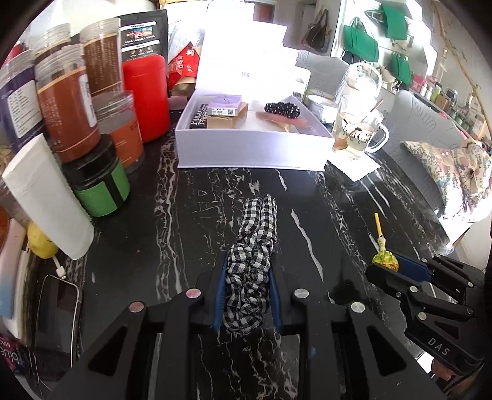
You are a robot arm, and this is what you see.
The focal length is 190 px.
From the image, the width of the black-and-white checked scrunchie seen at <248, 260> is estimated at 0.024 meters.
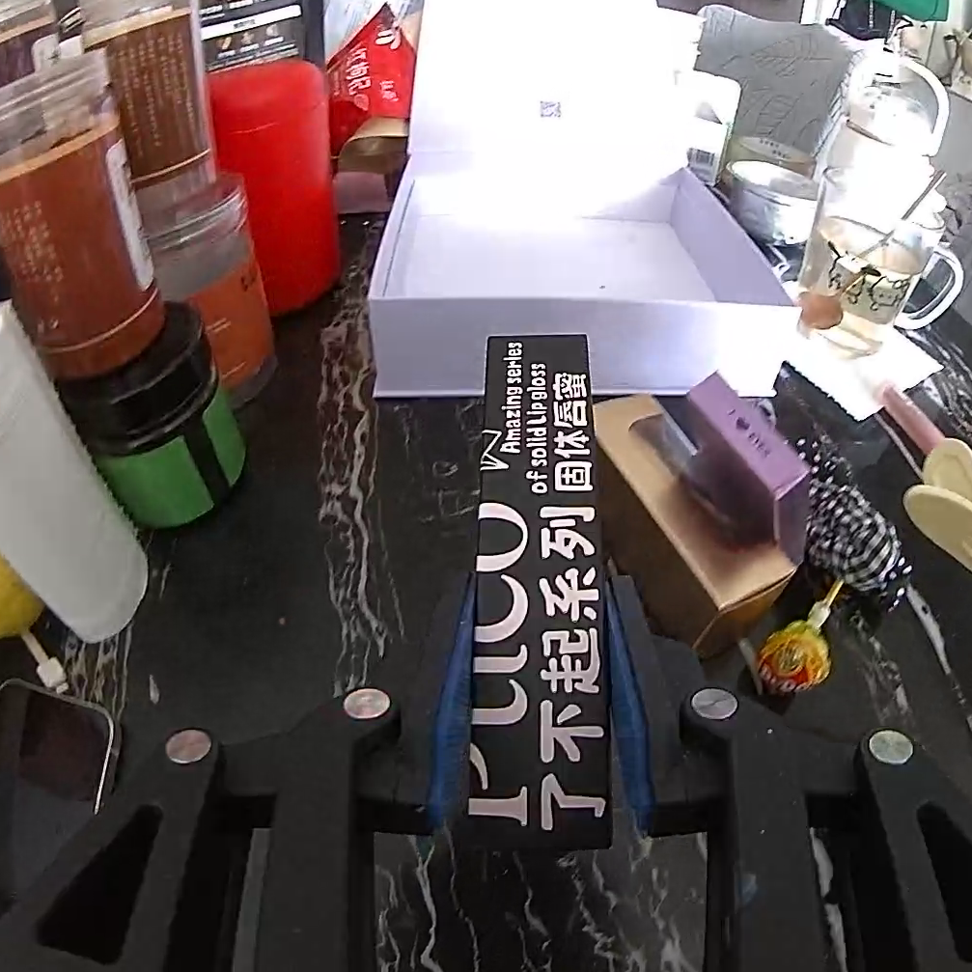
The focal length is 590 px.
From the image, the width of the black lip gloss box seen at <538, 666> is estimated at 0.025 meters.
